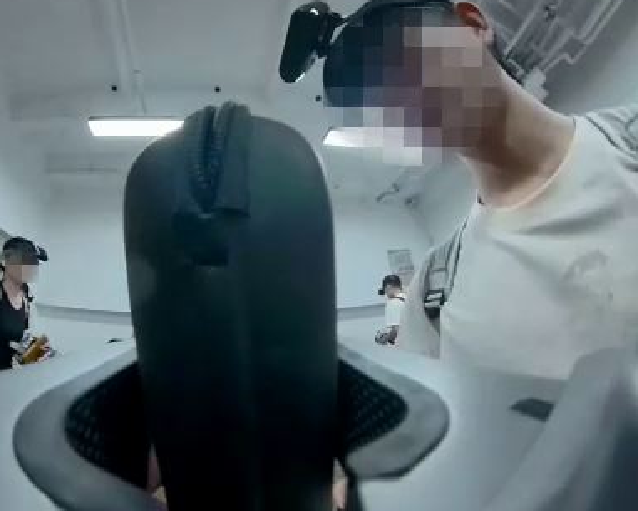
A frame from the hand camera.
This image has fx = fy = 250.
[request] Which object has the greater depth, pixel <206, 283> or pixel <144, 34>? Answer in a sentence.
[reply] For pixel <206, 283> versus pixel <144, 34>, the deeper object is pixel <144, 34>.
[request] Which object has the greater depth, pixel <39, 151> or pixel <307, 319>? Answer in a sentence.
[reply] For pixel <39, 151> versus pixel <307, 319>, the deeper object is pixel <39, 151>.
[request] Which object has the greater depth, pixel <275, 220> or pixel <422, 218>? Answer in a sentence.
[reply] For pixel <275, 220> versus pixel <422, 218>, the deeper object is pixel <422, 218>.
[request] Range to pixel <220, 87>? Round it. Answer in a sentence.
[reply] Looking through the camera, pixel <220, 87> is about 7 ft away.
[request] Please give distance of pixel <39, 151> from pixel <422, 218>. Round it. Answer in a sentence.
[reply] The distance separating pixel <39, 151> and pixel <422, 218> is roughly 19 ft.
